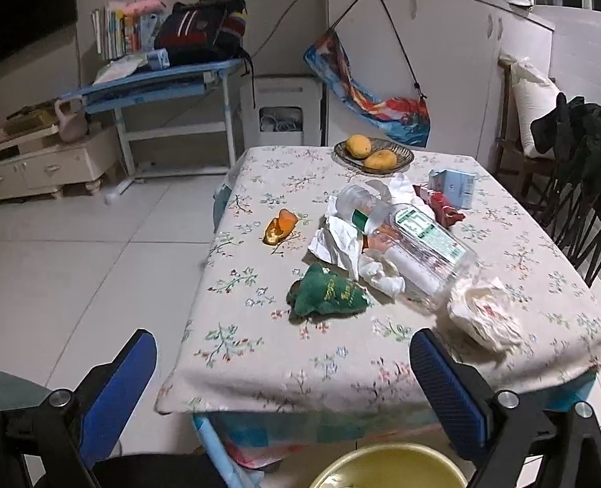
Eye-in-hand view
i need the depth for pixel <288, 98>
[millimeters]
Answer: 1265 mm
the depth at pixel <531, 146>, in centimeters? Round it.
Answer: 104 cm
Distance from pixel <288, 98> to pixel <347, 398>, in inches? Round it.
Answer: 51 in
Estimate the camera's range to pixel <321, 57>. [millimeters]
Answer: 1118 mm
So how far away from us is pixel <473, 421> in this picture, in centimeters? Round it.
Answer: 6 cm
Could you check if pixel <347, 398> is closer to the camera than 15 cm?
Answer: no
